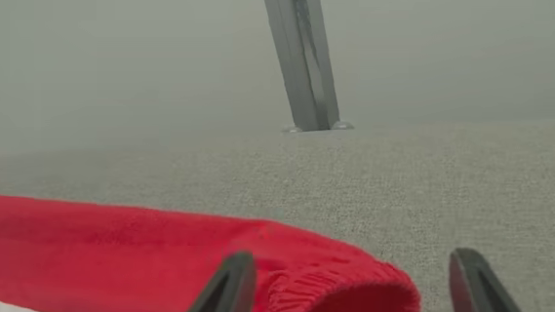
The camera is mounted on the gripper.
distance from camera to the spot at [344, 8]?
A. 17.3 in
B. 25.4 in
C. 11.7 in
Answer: B
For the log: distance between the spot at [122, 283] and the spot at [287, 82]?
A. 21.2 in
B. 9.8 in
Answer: A
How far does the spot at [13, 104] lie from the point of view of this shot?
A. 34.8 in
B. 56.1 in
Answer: A
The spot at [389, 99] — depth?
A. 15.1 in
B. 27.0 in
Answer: B
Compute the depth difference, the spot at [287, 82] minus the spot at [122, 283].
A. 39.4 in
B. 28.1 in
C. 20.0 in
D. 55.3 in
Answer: C
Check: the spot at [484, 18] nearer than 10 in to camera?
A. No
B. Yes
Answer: A
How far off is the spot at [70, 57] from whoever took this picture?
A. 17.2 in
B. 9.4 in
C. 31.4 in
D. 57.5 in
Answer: C
